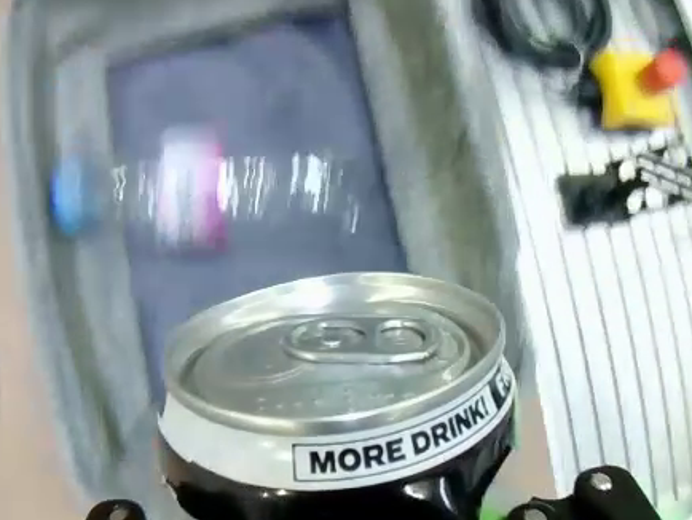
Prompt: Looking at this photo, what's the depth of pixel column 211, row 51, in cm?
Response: 35.3 centimeters.

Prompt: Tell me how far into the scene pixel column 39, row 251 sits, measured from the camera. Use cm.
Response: 25.1 centimeters.

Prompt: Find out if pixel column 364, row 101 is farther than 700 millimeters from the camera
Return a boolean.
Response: False

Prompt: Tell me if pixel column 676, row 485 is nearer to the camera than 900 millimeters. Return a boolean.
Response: True

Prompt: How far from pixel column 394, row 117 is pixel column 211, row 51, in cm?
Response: 12.6 centimeters.

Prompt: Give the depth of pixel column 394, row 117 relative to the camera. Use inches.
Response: 13.7 inches.

